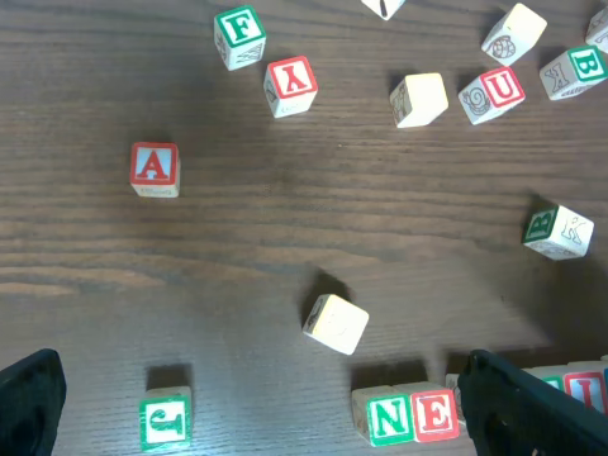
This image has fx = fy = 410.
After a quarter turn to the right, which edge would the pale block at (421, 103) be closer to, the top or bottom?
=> bottom
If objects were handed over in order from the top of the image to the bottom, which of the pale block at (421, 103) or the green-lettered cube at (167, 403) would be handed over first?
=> the pale block
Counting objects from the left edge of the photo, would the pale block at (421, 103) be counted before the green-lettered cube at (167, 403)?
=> no
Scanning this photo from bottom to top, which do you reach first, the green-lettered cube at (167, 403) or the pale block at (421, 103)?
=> the green-lettered cube
